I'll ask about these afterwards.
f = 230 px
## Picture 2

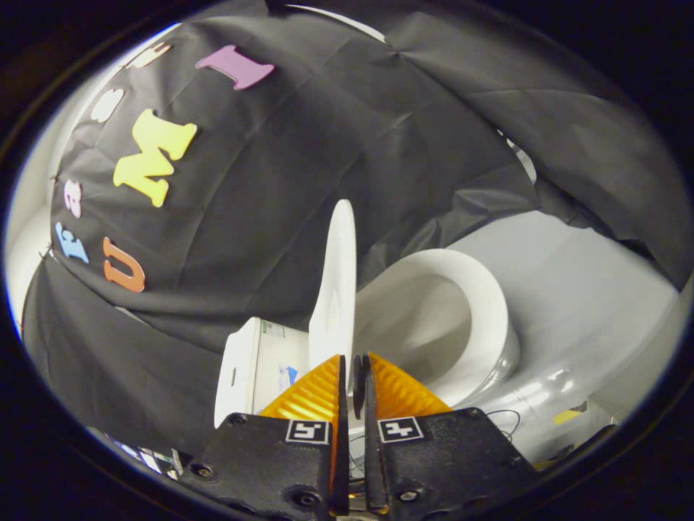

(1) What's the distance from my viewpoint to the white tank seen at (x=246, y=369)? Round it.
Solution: The camera sees the white tank seen at (x=246, y=369) at a depth of 17 in.
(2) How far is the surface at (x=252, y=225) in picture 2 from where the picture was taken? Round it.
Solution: The distance between the camera and the surface at (x=252, y=225) in picture 2 comes out to 35 in.
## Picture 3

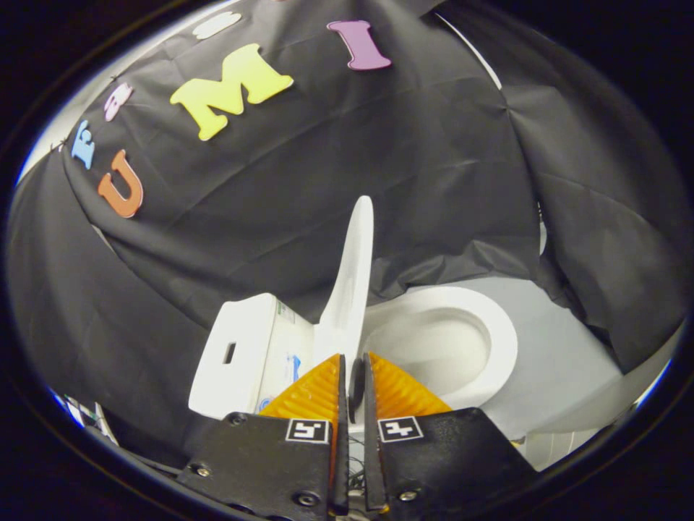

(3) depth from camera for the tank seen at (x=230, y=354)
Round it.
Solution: The distance between the camera and the tank seen at (x=230, y=354) comes out to 16 in.
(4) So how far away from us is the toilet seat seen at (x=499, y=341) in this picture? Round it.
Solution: The distance from the camera to the toilet seat seen at (x=499, y=341) is 15 in.
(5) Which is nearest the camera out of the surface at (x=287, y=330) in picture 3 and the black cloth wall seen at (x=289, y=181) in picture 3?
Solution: In the comparison between the surface at (x=287, y=330) in picture 3 and the black cloth wall seen at (x=289, y=181) in picture 3, the closer to the camera is the surface at (x=287, y=330) in picture 3.
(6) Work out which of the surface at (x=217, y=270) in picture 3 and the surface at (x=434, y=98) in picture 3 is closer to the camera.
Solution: Between the surface at (x=434, y=98) in picture 3 and the surface at (x=217, y=270) in picture 3, the nearer to the camera turns out to be the surface at (x=434, y=98) in picture 3.
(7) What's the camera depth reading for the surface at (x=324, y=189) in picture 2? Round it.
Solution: The image puts the surface at (x=324, y=189) in picture 2 at a depth of 35 in.
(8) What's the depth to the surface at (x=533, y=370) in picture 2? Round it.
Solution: The camera sees the surface at (x=533, y=370) in picture 2 at a depth of 16 in.
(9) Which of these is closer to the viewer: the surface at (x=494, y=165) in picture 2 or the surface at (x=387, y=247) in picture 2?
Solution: Weighing the surface at (x=494, y=165) in picture 2 against the surface at (x=387, y=247) in picture 2 for camera distance, the nearer is the surface at (x=494, y=165) in picture 2.
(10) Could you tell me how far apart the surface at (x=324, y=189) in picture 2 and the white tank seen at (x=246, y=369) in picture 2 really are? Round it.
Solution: Going straight from the surface at (x=324, y=189) in picture 2 to the white tank seen at (x=246, y=369) in picture 2 covers 30 in.
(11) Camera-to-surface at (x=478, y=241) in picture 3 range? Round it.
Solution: The surface at (x=478, y=241) in picture 3 sits 39 in from the camera.
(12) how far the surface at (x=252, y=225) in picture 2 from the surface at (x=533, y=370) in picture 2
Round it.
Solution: The estimated distance from the surface at (x=533, y=370) in picture 2 to the surface at (x=252, y=225) in picture 2 is 45 in.
